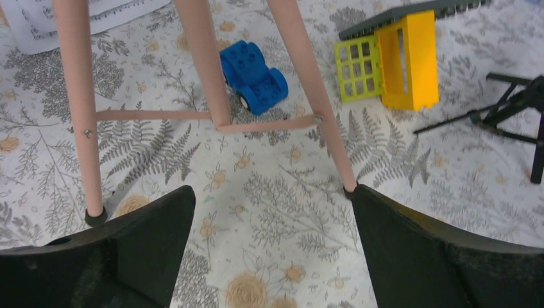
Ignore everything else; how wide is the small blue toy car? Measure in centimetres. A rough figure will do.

5 centimeters.

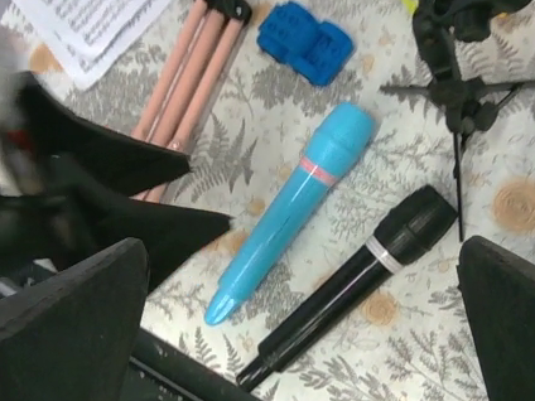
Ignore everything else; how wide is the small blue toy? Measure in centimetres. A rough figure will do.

5 centimeters.

